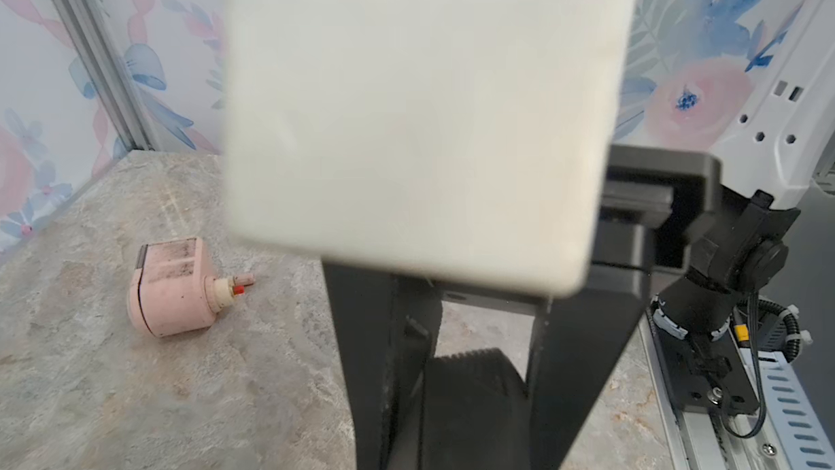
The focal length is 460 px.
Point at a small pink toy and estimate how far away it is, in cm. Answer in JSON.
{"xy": [177, 296], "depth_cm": 41.9}
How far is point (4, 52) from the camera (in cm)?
55.4
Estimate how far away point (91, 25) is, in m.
0.640
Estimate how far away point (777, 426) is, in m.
0.380
